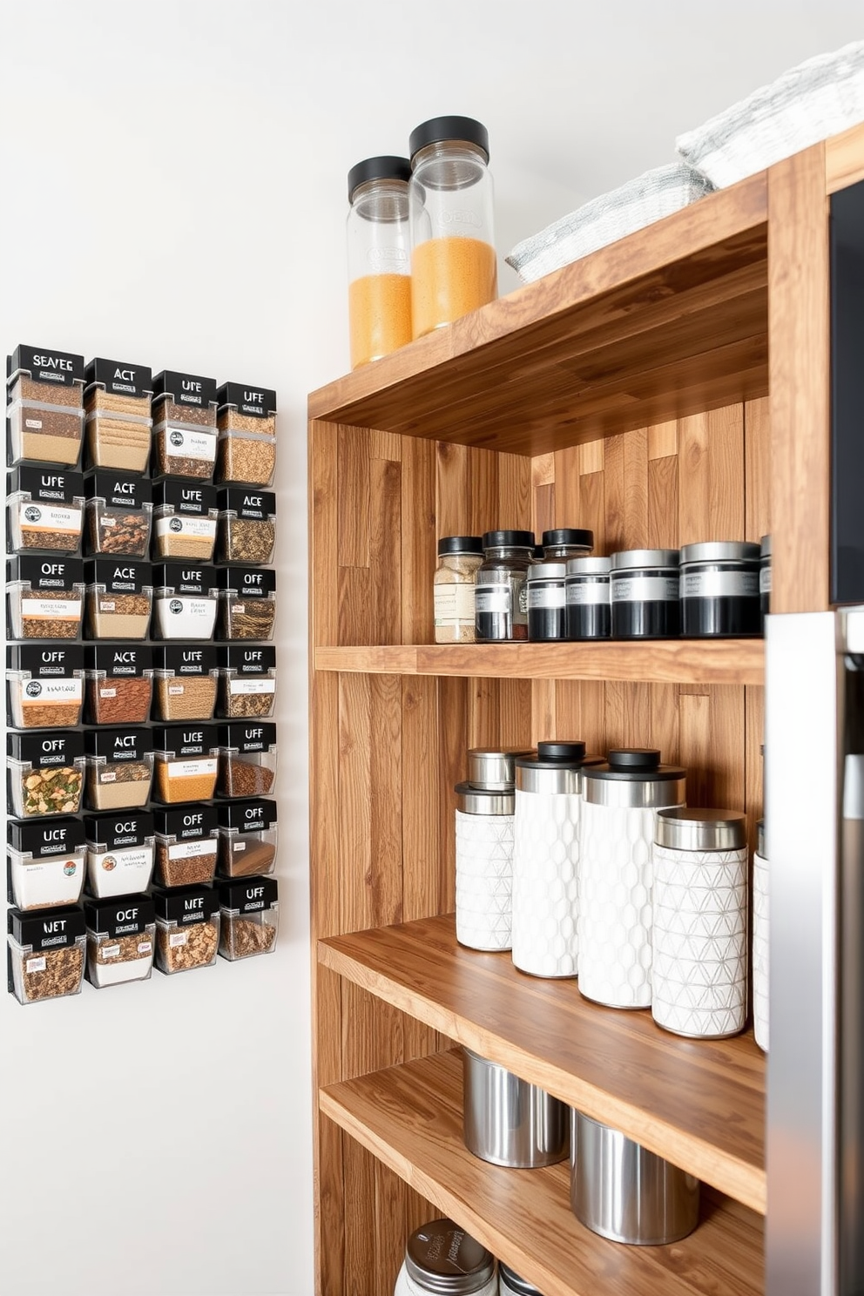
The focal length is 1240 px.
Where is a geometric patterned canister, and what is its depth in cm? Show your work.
Position in the image: (701, 921)
Endpoints: (701, 810), (701, 1038)
Apparent size = 1038 - 810 = 228 px
Physical size ≈ 18.5 cm
Distance from the camera = focal length * physical size / apparent size = 1240 * 18.5 / 228 = 100.6 cm
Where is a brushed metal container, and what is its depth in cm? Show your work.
Position in the image: (629, 1189)
Endpoints: (570, 1144), (686, 1234)
Apparent size = sqrt((686 - 570)^2 + (1234 - 1144)^2) = 147 px
Physical size ≈ 12.4 cm
Distance from the camera = focal length * physical size / apparent size = 1240 * 12.4 / 147 = 104.6 cm
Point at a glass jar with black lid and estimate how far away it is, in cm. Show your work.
Position in the image: (502, 586)
Endpoints: (496, 642), (509, 531)
Apparent size = sqrt((509 - 496)^2 + (642 - 531)^2) = 112 px
Physical size ≈ 10.5 cm
Distance from the camera = focal length * physical size / apparent size = 1240 * 10.5 / 112 = 116.2 cm
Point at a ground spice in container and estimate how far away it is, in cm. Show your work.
Position in the image: (45, 953)
Endpoints: (37, 1002), (53, 908)
Apparent size = sqrt((53 - 37)^2 + (1002 - 908)^2) = 95 px
Physical size ≈ 8.4 cm
Distance from the camera = focal length * physical size / apparent size = 1240 * 8.4 / 95 = 109.6 cm
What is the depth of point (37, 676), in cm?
108.2
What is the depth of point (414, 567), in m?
1.370
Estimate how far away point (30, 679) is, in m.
1.078
